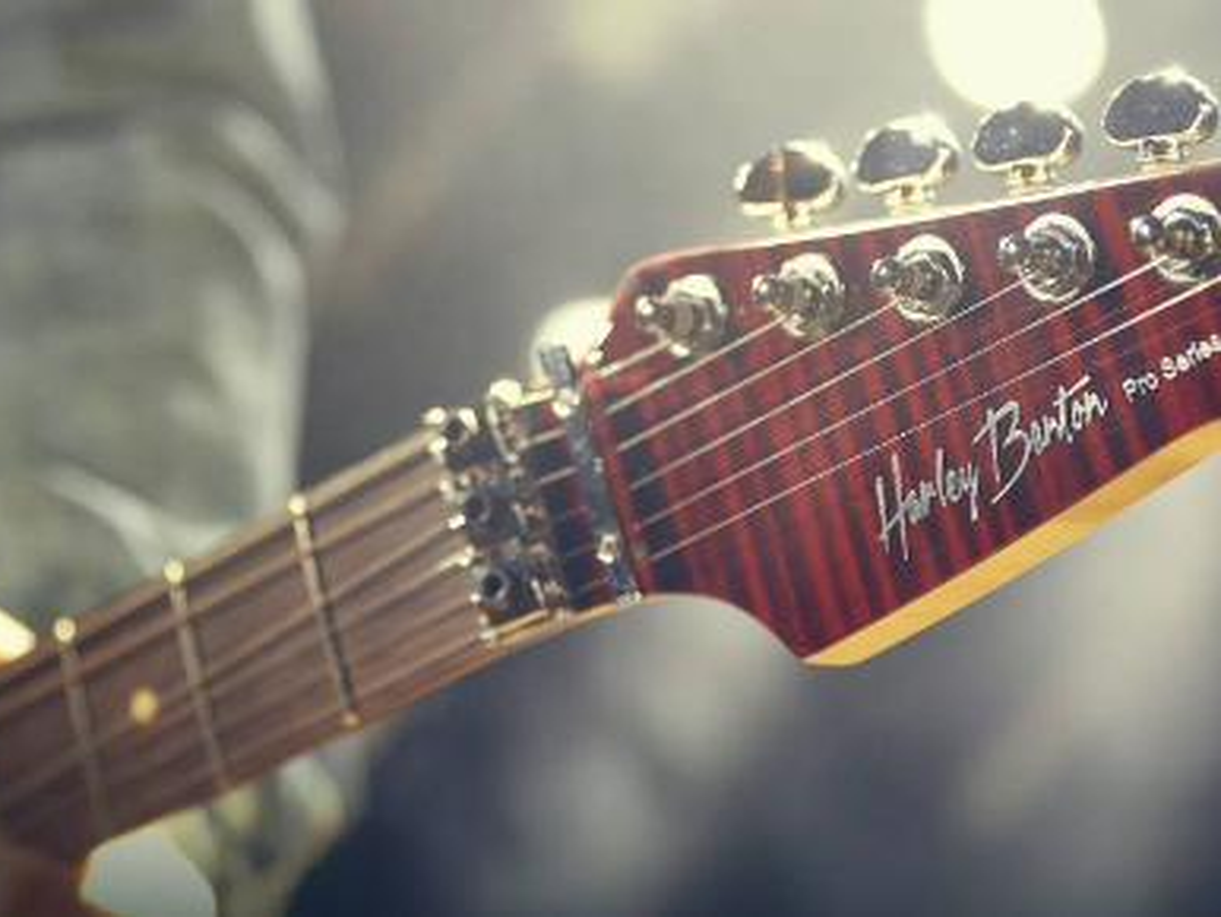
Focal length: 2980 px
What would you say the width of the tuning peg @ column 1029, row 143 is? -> roughly 1.9 centimeters
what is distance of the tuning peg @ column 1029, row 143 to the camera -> roughly 51.4 centimeters
